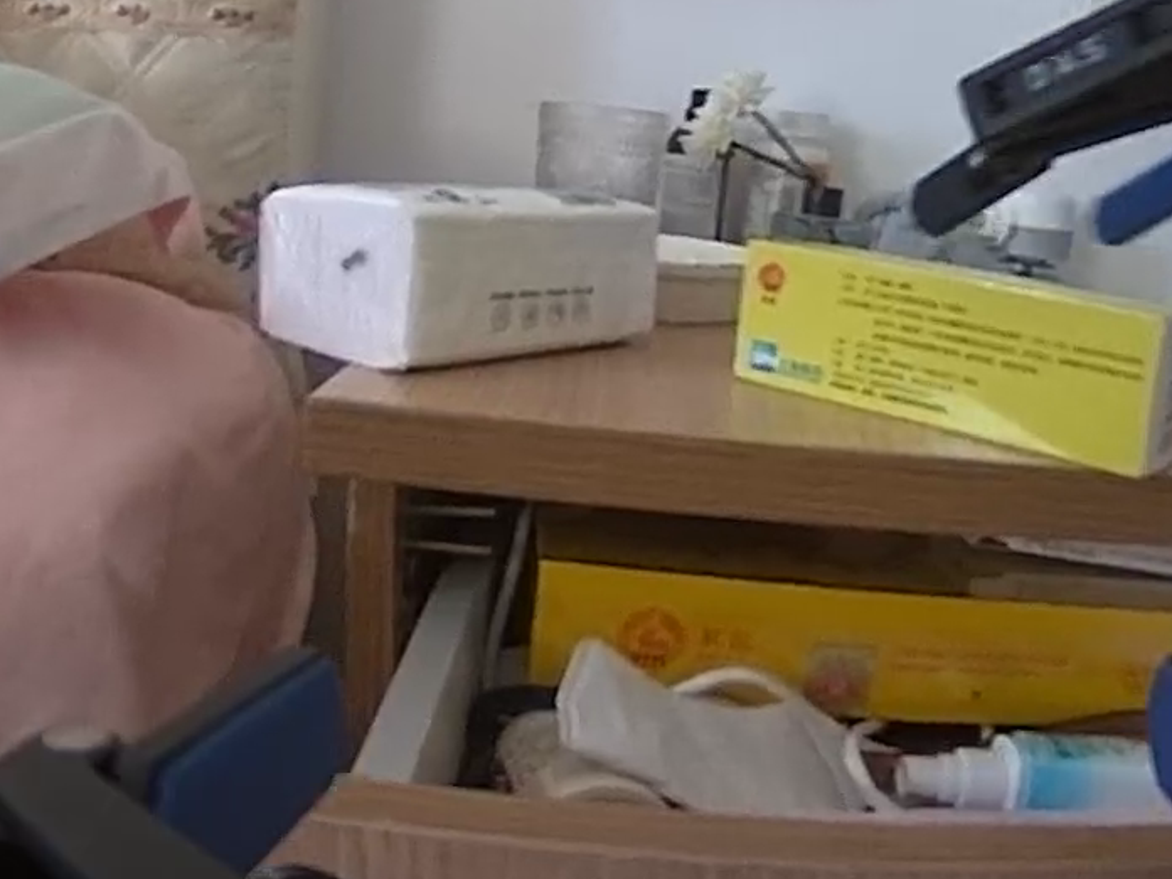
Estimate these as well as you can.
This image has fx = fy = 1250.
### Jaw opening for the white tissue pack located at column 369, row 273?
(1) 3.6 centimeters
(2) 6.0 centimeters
(2) 6.0 centimeters

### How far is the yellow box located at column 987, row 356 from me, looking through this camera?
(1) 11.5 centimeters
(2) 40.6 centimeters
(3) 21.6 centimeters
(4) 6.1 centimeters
(2) 40.6 centimeters

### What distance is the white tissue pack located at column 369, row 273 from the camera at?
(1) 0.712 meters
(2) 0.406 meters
(2) 0.406 meters

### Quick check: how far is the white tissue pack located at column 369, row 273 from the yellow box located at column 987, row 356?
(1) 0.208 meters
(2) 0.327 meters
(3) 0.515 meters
(1) 0.208 meters

